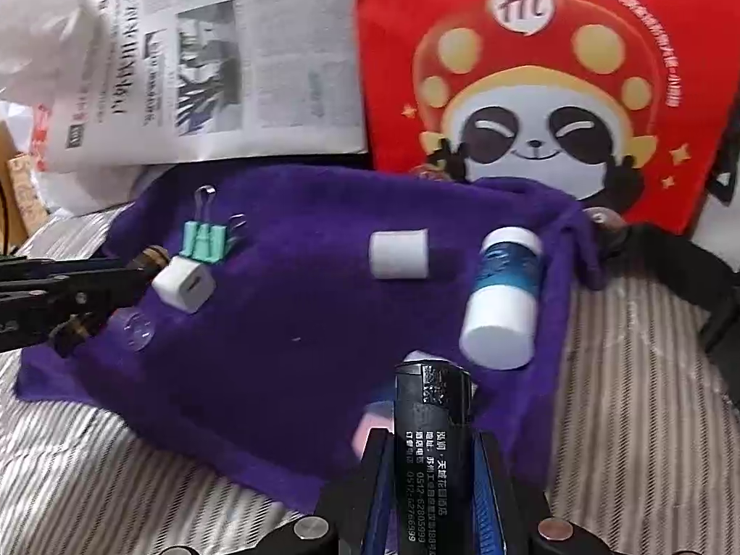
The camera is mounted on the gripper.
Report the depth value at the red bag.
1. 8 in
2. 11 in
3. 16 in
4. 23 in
1

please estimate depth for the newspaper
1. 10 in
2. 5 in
1

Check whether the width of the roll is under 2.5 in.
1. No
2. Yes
2

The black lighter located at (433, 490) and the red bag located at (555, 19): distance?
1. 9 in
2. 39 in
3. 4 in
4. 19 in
1

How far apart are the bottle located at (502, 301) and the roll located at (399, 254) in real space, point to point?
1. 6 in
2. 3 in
2

